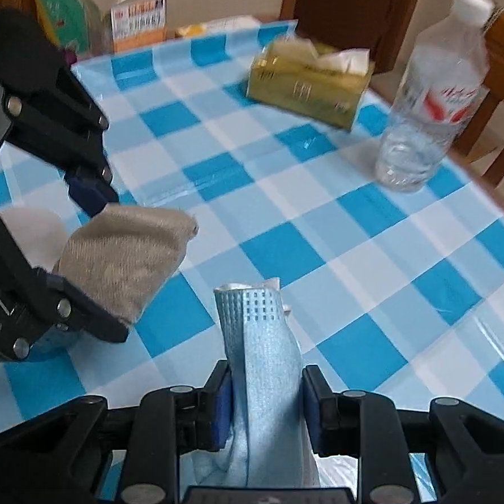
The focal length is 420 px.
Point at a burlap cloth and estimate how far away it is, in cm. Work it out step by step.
Location: (125, 256)
Endpoints: (90, 219), (169, 278)
Size in the image = sqrt((169 - 90)^2 + (278 - 219)^2) = 99 px
Physical size: about 4.5 cm
Depth = focal length * physical size / size in the image = 420 * 4.5 / 99 = 19.1 cm
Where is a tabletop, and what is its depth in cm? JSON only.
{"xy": [340, 239], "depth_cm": 38.0}
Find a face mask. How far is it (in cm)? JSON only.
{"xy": [261, 358], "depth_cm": 13.1}
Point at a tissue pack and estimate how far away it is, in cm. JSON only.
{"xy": [312, 86], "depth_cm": 43.7}
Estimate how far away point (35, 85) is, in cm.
13.8
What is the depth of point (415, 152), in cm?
37.7
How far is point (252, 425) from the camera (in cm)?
12.5
